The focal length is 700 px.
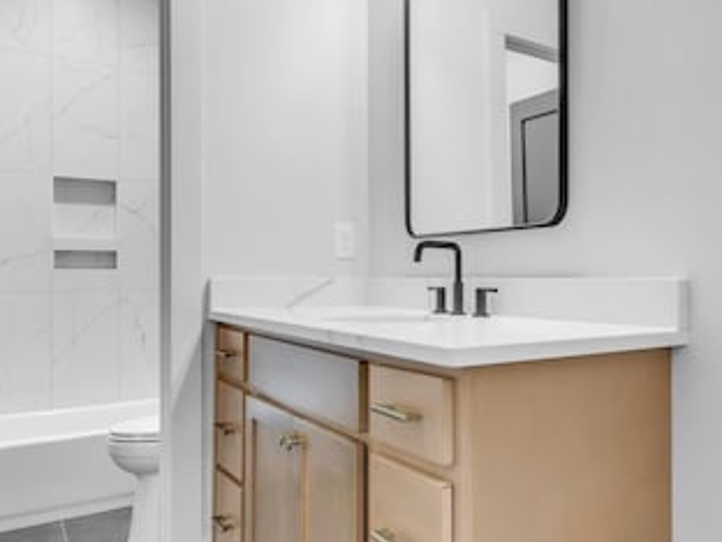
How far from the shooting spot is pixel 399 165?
226 centimetres

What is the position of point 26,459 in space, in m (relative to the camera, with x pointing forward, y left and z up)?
(2.85, 1.21, -0.70)

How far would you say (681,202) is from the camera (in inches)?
49.2

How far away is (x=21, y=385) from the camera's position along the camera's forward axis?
11.2 ft

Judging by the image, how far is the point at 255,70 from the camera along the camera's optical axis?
2253 millimetres

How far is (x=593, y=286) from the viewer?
1.38 m

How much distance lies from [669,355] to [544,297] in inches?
13.0

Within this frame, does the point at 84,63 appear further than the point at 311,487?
Yes

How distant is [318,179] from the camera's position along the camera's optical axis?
235 centimetres

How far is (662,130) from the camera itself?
1285 millimetres

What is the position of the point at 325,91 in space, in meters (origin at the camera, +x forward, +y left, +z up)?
(2.36, 0.10, 0.60)

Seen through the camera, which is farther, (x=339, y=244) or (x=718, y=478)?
(x=339, y=244)

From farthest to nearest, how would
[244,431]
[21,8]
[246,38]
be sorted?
[21,8] → [246,38] → [244,431]

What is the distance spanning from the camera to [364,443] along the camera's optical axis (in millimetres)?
1296

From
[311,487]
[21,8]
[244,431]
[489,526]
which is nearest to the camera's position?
[489,526]

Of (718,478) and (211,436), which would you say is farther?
(211,436)

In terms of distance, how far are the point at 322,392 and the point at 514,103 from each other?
834mm

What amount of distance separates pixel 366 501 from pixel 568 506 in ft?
1.21

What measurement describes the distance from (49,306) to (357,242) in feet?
5.79

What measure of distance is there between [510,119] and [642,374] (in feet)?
2.47

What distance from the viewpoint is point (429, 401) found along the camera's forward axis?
1095 mm

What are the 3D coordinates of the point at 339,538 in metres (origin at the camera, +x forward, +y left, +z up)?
(1.37, 0.03, -0.51)

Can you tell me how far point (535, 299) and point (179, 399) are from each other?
1149mm
